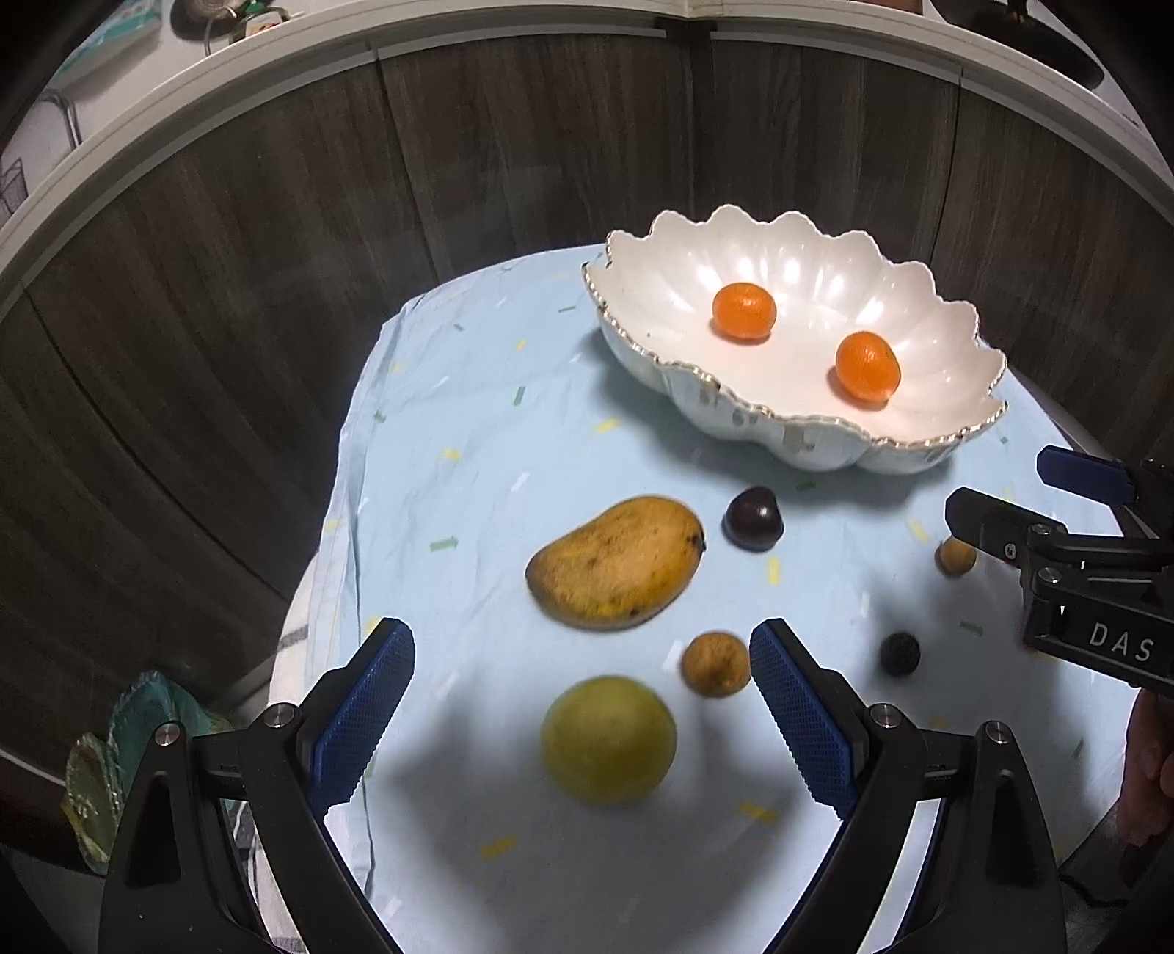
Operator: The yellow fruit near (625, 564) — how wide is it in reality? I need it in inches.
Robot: 1.8
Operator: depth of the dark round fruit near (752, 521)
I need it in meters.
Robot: 0.194
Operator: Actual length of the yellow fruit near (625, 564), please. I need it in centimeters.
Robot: 7.2
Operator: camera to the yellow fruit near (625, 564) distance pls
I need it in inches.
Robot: 6.7
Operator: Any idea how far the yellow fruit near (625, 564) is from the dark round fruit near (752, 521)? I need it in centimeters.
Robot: 6.6
